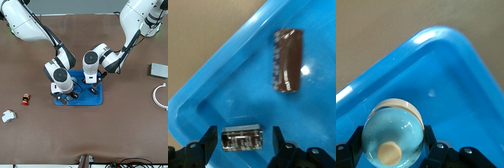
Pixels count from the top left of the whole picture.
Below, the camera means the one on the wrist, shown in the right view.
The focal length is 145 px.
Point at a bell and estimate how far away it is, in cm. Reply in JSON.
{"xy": [392, 138], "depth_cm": 11.7}
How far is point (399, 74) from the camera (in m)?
0.172
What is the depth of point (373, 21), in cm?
17.0
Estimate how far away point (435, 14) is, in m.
0.168
